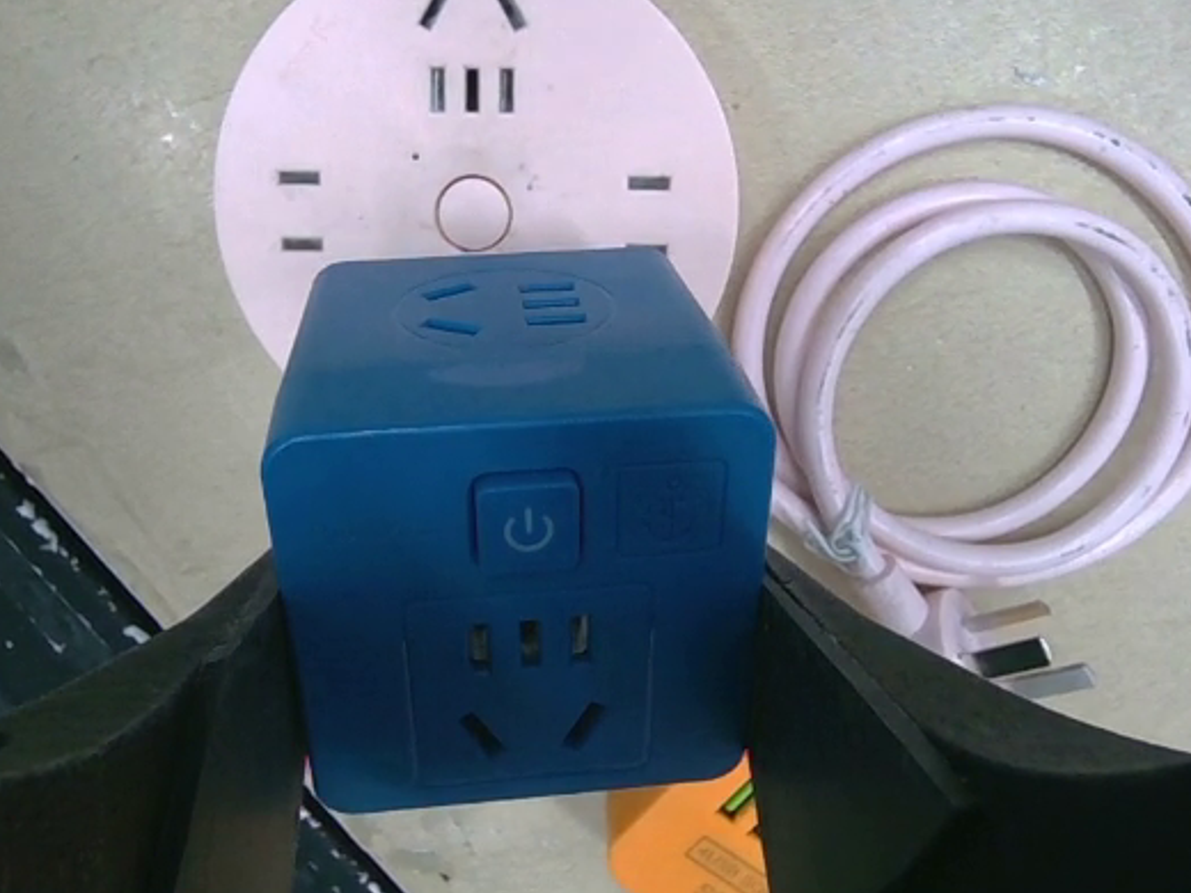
<question>Please tell me the depth of the blue square socket adapter near 518,465 as seen from the camera. Measure in cm. Roughly is fine.</question>
<answer>11 cm</answer>
<question>Looking at the picture, what's the actual width of the blue square socket adapter near 518,465 in cm? Roughly is fine.</question>
<answer>6 cm</answer>
<question>i need the depth for the pale pink round socket disc
Measure in cm. Roughly is fine.</question>
<answer>18 cm</answer>
